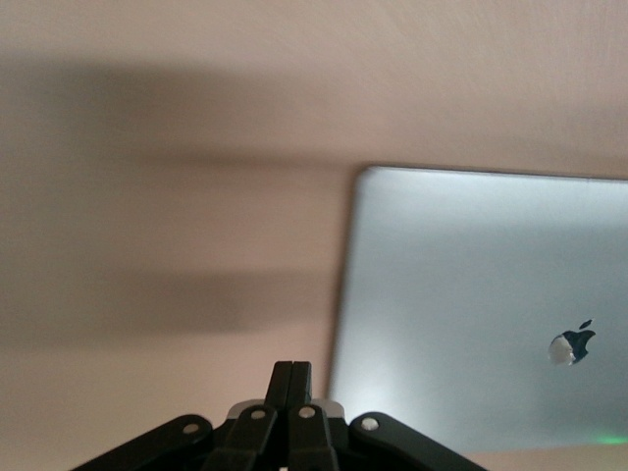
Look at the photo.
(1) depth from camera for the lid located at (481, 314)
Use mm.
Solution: It's about 234 mm away.
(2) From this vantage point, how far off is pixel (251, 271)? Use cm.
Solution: Estimated at 20 cm.
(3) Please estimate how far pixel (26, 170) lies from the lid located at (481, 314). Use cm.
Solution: Straight line: 25 cm.
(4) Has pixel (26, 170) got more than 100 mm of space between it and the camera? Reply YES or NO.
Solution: YES
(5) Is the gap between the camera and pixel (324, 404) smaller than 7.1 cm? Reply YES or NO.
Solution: NO
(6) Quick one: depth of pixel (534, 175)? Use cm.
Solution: Roughly 20 cm from the viewpoint.
